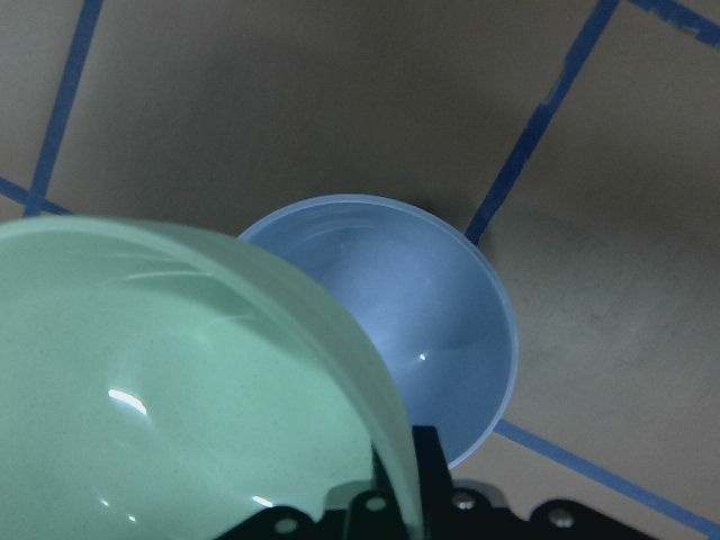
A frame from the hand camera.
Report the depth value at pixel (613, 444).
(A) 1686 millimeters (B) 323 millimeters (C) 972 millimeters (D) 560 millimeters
(B)
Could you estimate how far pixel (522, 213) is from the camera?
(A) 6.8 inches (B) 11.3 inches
(B)
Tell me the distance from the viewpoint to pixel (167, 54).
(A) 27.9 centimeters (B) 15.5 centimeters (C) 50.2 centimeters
(A)
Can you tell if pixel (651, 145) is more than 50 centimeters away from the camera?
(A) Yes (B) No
(B)
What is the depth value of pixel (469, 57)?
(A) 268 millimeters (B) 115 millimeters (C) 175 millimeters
(A)
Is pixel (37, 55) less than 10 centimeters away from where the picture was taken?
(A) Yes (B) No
(B)
